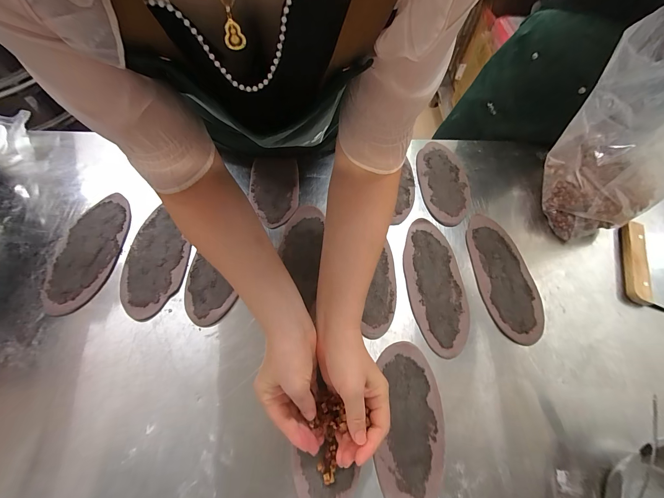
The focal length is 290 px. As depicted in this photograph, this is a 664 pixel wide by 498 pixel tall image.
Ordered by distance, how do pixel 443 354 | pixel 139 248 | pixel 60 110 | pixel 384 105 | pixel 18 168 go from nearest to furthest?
pixel 384 105, pixel 443 354, pixel 139 248, pixel 18 168, pixel 60 110

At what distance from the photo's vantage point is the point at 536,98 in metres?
0.532

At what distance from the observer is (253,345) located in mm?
400

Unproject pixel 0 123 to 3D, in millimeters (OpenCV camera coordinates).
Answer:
(-585, -222, 507)

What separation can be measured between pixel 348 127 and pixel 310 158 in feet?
0.801

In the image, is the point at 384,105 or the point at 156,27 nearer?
the point at 156,27

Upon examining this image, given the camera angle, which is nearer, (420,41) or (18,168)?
(420,41)

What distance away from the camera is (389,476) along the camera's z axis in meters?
0.332

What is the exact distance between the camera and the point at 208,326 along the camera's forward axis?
0.401 metres

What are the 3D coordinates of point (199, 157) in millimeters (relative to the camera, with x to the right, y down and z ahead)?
(-142, -99, 308)

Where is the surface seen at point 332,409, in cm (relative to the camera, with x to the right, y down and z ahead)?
(0.1, 18.6, 33.3)

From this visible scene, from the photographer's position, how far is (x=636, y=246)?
482 millimetres

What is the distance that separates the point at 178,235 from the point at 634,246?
755 mm

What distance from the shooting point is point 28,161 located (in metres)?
0.513

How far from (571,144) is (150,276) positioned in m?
0.688

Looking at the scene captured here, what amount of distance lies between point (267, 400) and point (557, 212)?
542 millimetres

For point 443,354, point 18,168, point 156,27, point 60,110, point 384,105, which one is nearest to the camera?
point 156,27

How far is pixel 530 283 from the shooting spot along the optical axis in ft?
1.491

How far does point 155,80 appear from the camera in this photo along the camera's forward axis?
0.248 metres

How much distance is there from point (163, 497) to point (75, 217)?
429mm

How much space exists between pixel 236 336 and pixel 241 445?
5.11 inches

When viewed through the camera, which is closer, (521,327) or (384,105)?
(384,105)

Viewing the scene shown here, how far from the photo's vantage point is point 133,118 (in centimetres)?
24.0
